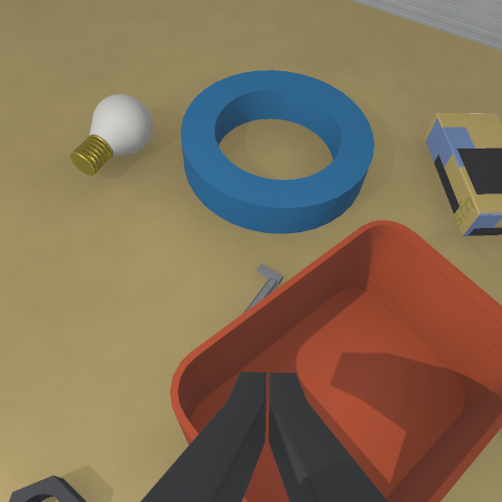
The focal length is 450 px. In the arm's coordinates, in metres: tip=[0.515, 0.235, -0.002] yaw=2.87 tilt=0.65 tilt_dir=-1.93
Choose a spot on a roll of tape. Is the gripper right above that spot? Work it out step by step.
Roll of tape: at (266, 196)
Spot straight below the gripper: (258, 424)
Offset right in the picture ≈ 0.000 m
Offset up in the picture ≈ 0.112 m
Picture right, in the arm's axes = (cos(yaw), sin(yaw)) = (cos(2.87), sin(2.87)) = (-0.963, 0.268)
Picture up, in the arm's axes = (-sin(yaw), cos(yaw)) = (-0.268, -0.963)
Move = offset right * picture right + offset up * picture up = 0.000 * (-0.963, 0.268) + 0.112 * (-0.268, -0.963) = (-0.030, -0.108) m
Goal = tip + move = (0.515, 0.235) + (-0.030, -0.108) = (0.485, 0.127) m
Length of the move = sqrt((-0.030)^2 + (-0.108)^2) = 0.112 m
Lined up (within 0.02 m)? 0.112 >= 0.02, so no
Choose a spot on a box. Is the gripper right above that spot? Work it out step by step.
Box: at (483, 175)
Spot straight below the gripper: (258, 424)
Offset right in the picture ≈ 0.127 m
Offset up in the picture ≈ 0.139 m
Picture right, in the arm's axes = (cos(yaw), sin(yaw)) = (cos(2.87), sin(2.87)) = (-0.963, 0.268)
Picture up, in the arm's axes = (-sin(yaw), cos(yaw)) = (-0.268, -0.963)
Move = offset right * picture right + offset up * picture up = 0.127 * (-0.963, 0.268) + 0.139 * (-0.268, -0.963) = (-0.160, -0.100) m
Goal = tip + move = (0.515, 0.235) + (-0.160, -0.100) = (0.355, 0.135) m
Length of the move = sqrt((-0.160)^2 + (-0.100)^2) = 0.189 m
Lined up (within 0.02 m)? 0.189 >= 0.02, so no
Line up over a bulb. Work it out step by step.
Bulb: at (113, 132)
Spot straight below the gripper: (258, 424)
Offset right in the picture ≈ -0.088 m
Offset up in the picture ≈ 0.150 m
Picture right, in the arm's axes = (cos(yaw), sin(yaw)) = (cos(2.87), sin(2.87)) = (-0.963, 0.268)
Picture up, in the arm's axes = (-sin(yaw), cos(yaw)) = (-0.268, -0.963)
Move = offset right * picture right + offset up * picture up = -0.088 * (-0.963, 0.268) + 0.150 * (-0.268, -0.963) = (0.045, -0.168) m
Goal = tip + move = (0.515, 0.235) + (0.045, -0.168) = (0.560, 0.067) m
Length of the move = sqrt(0.045^2 + (-0.168)^2) = 0.174 m
Lined up to begin with (within 0.02 m)? 0.174 >= 0.02, so no
